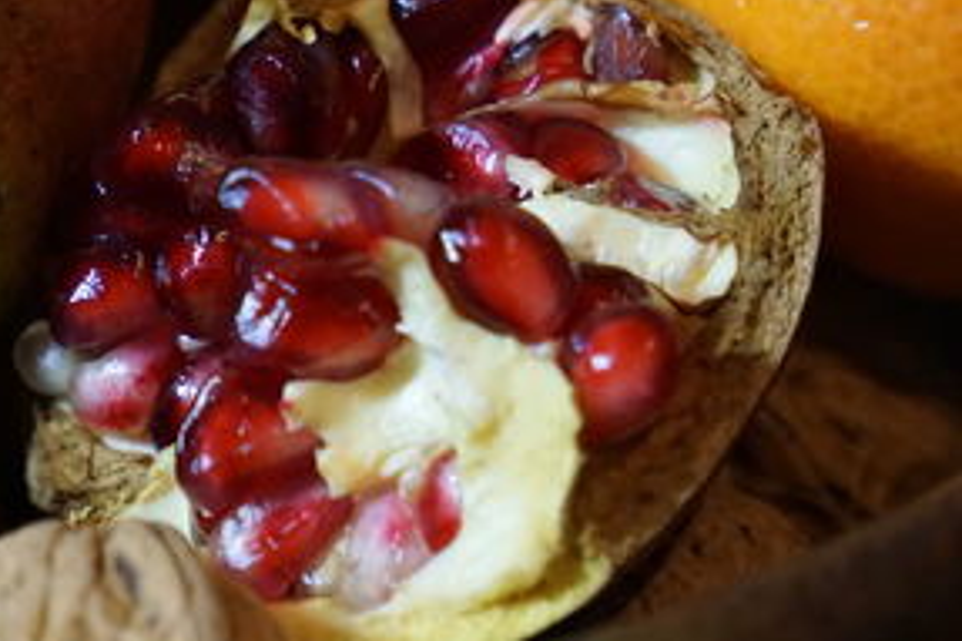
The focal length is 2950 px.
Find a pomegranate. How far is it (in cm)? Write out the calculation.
Position in the image: (407, 270)
Edge pixels: (159, 518), (675, 15)
Size in pixels = sqrt((675 - 159)^2 + (518 - 15)^2) = 721 px
Actual size: about 6.0 cm
Depth = focal length * actual size / size in pixels = 2950 * 6.0 / 721 = 24.5 cm
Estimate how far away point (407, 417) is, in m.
0.241
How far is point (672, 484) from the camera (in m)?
0.236
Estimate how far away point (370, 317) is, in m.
0.241
